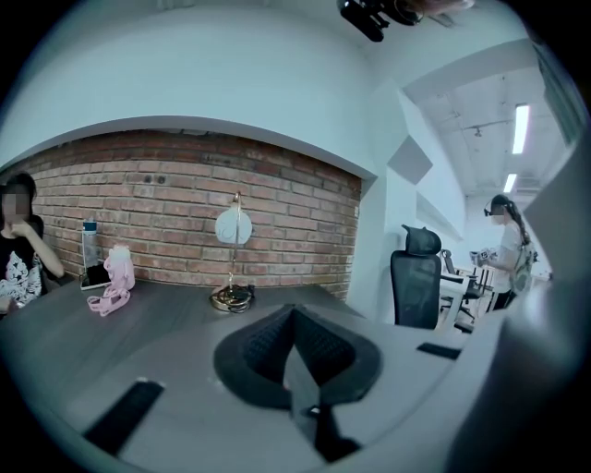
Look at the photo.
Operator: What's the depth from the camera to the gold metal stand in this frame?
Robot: 43.9 centimetres
